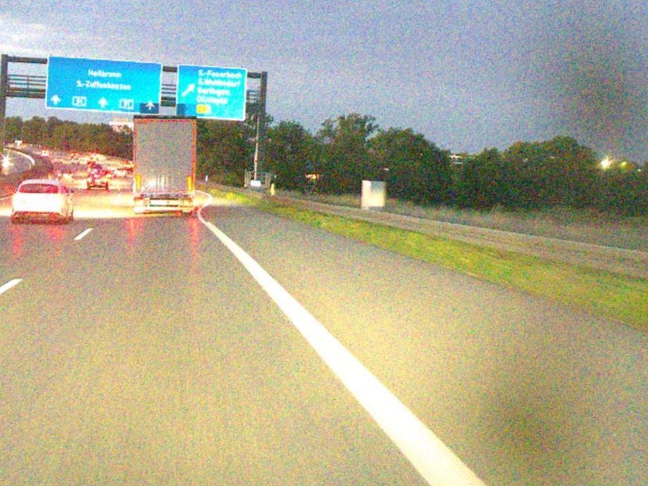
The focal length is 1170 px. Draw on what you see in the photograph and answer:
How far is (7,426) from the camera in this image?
286 inches

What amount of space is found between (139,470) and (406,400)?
281 cm

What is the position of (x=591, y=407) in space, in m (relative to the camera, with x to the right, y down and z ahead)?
(1.84, 1.08, 8.34)

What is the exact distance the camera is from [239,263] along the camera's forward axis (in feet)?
72.1

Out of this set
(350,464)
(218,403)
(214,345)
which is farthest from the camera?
(214,345)

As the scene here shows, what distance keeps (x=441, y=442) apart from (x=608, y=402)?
76.4 inches

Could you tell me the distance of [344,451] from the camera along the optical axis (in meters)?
6.86

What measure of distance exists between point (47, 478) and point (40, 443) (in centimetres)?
89

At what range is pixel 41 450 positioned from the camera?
6.66 metres

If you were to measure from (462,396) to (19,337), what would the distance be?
4.79 m

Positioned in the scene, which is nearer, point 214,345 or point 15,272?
point 214,345

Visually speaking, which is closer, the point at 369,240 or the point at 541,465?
the point at 541,465

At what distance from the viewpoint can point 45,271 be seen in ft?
63.1

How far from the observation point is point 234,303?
14817mm

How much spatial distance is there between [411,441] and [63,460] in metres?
2.08

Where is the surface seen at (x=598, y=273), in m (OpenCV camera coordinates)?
(3.66, 0.38, 16.12)

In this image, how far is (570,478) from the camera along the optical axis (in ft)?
21.1

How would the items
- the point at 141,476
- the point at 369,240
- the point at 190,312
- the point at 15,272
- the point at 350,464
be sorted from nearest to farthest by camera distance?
1. the point at 141,476
2. the point at 350,464
3. the point at 190,312
4. the point at 15,272
5. the point at 369,240

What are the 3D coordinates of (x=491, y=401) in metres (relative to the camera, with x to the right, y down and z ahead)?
(1.18, 1.07, 8.51)

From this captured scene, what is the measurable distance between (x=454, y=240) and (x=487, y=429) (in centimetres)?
1664

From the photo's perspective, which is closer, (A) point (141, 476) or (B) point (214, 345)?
(A) point (141, 476)

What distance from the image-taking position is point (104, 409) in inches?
312

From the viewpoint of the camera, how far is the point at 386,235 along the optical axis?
95.0 ft
